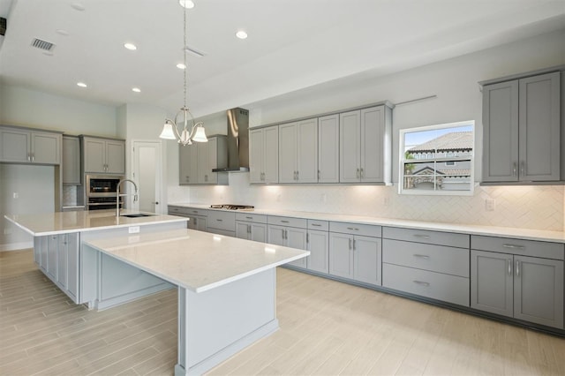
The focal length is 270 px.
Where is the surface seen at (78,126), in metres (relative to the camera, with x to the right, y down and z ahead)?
(-4.56, -1.37, 6.13)

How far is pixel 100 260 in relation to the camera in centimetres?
289

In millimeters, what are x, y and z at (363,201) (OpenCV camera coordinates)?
(1219, 206, 4145)

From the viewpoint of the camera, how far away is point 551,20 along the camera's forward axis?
2521 mm

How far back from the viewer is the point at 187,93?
5656 millimetres

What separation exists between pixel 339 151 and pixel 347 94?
3.10ft

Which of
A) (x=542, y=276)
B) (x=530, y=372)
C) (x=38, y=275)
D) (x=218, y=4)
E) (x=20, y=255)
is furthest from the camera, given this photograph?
(x=20, y=255)

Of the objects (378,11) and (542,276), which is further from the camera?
(378,11)

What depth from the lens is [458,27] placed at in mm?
2852

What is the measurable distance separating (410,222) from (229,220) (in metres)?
3.21

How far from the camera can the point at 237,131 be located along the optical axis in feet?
18.6

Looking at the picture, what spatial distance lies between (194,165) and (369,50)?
183 inches

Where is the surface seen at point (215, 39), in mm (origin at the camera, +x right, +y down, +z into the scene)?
(-882, -1968, 3633)

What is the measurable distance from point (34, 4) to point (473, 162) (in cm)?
524

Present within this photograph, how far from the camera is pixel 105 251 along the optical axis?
2240mm

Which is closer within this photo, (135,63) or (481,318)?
(481,318)

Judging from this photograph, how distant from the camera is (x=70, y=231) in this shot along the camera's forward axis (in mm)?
2676

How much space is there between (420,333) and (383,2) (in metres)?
3.31

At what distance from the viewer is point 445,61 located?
11.1 feet

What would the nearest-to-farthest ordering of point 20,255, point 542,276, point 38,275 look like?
point 542,276 < point 38,275 < point 20,255

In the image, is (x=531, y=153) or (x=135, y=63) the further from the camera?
(x=135, y=63)

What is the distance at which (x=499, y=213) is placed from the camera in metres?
3.06

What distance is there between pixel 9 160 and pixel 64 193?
116 centimetres
